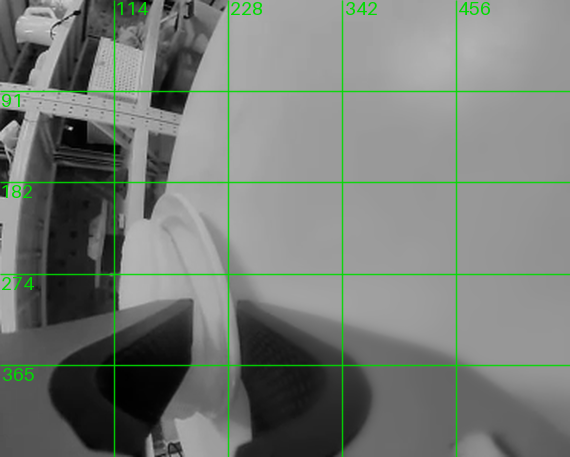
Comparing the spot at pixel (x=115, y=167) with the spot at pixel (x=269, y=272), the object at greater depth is the spot at pixel (x=115, y=167).
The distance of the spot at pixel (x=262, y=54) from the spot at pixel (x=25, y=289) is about 111.0 cm.
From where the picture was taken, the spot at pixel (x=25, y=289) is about 53.2 cm away.
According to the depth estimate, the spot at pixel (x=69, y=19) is 43.3 cm from the camera.
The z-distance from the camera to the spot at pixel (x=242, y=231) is 12.1 cm.
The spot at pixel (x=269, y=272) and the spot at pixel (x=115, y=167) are 138.1 cm apart.
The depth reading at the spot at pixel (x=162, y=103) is 97.1 cm.
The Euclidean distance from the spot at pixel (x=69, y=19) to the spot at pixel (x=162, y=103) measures 62.1 cm.
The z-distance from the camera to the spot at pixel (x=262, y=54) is 10.9 cm.
